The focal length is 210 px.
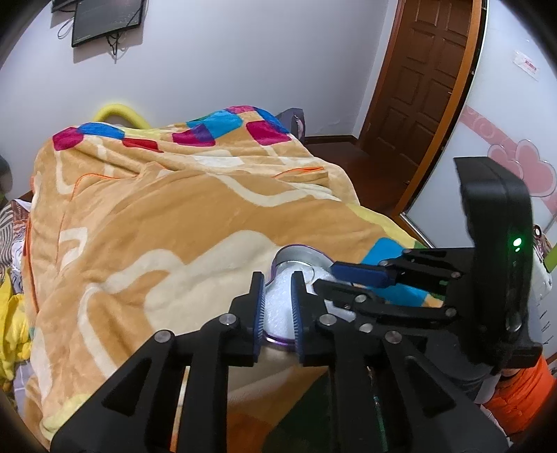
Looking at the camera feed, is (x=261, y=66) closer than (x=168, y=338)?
No

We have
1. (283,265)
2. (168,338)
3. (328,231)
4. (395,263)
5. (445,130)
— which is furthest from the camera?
(445,130)

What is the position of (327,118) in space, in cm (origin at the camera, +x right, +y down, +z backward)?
(43.4, -94.3, -171.6)

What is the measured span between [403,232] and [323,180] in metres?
0.212

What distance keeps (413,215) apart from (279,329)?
125.4cm

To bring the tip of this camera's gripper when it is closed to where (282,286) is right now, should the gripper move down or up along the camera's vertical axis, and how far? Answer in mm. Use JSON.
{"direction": "down", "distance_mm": 24}

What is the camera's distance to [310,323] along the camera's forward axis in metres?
0.078

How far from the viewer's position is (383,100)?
5.073ft

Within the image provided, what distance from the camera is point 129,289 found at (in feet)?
0.562

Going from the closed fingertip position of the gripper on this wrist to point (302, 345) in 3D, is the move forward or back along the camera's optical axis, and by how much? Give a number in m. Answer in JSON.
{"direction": "back", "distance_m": 0.063}

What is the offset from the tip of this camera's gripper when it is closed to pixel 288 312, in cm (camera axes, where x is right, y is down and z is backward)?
(0.8, 4.2, -4.7)

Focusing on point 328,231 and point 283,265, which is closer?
point 283,265

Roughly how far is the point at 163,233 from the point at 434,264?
265mm

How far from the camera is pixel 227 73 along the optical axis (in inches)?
40.61

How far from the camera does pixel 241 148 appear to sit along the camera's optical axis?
1.821ft

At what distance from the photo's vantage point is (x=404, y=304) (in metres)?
0.206

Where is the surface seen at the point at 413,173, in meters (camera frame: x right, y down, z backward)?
(1.147, -0.440, -1.540)

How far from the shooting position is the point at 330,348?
6.6cm

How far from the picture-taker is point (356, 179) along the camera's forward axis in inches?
60.68

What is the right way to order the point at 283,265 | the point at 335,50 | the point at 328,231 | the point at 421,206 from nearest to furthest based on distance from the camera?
the point at 283,265
the point at 328,231
the point at 421,206
the point at 335,50

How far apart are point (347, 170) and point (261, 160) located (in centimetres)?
128.2

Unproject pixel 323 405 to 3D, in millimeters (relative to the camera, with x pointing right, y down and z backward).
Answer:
(37, 148, -127)

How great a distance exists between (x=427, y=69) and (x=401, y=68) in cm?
25.8

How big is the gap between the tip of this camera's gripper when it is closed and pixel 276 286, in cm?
7.2

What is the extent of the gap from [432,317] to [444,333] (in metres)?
0.014

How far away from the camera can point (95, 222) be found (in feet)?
0.743

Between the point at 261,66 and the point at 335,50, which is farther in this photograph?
the point at 335,50
